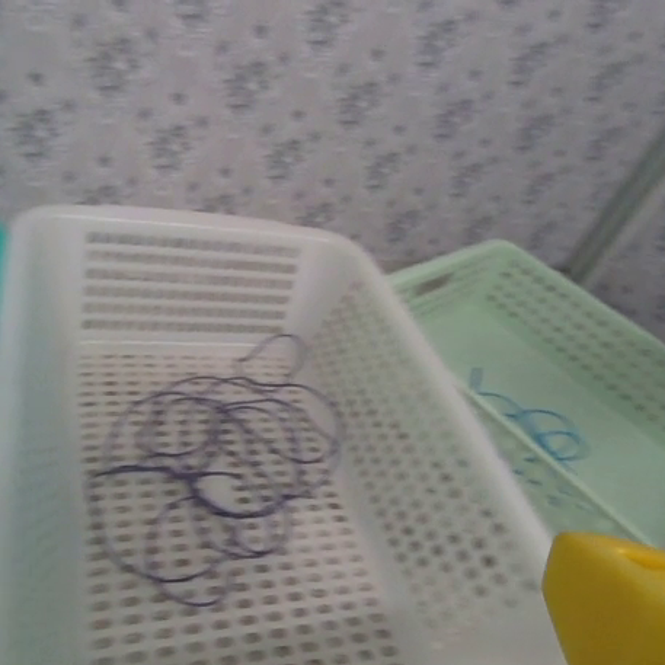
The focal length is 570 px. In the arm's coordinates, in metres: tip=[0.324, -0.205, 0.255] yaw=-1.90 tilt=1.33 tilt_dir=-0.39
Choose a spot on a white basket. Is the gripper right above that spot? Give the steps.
White basket: pixel (34, 437)
Spot straight below the gripper: below the image
Error right in the image: about -0.076 m
Error up in the image: about 0.141 m
Image right, in the arm's axes = (cos(yaw), sin(yaw)) = (cos(-1.90), sin(-1.90)) = (-0.323, -0.946)
Image up, in the arm's axes = (-sin(yaw), cos(yaw)) = (0.946, -0.323)
Move = error right * image right + error up * image up = -0.076 * (-0.323, -0.946) + 0.141 * (0.946, -0.323) = (0.158, 0.026) m
Target = tip + move = (0.324, -0.205) + (0.158, 0.026) = (0.482, -0.179) m
Distance to move = sqrt(0.158^2 + 0.026^2) = 0.160 m
Lined up (within 0.02 m)? 0.160 >= 0.02, so no
